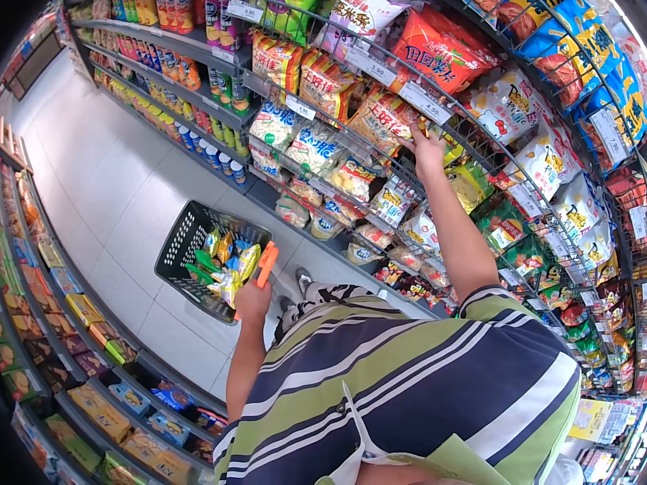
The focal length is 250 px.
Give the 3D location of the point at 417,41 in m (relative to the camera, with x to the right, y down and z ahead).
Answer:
(0.143, -0.328, 0.283)

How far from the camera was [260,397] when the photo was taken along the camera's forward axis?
1.034 ft

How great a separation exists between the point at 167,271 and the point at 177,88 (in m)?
0.861

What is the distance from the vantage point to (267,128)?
0.809 m

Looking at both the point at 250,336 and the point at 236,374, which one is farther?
the point at 250,336

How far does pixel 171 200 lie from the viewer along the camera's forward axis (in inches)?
56.46

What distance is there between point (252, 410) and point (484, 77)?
80.3 centimetres

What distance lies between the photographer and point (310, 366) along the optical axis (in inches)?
13.07

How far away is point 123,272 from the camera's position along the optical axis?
1346mm

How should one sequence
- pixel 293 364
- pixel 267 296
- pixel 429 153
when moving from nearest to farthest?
pixel 293 364
pixel 429 153
pixel 267 296

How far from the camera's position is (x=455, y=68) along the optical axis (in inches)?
11.46

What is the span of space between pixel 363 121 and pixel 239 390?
61.8cm

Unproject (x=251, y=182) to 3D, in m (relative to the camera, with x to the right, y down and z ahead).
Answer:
(-0.420, -0.344, 1.375)

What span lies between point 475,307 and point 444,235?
19.9 cm

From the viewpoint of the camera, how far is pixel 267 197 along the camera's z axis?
4.470ft

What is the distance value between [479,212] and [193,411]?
5.531 ft

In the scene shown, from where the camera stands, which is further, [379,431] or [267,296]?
[267,296]

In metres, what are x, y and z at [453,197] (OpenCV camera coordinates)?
(0.254, -0.090, 0.438)

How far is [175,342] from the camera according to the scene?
126.6cm

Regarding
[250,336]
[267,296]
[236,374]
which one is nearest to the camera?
[236,374]

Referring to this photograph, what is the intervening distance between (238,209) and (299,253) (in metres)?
0.493

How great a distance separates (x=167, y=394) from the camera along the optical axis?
0.939 m
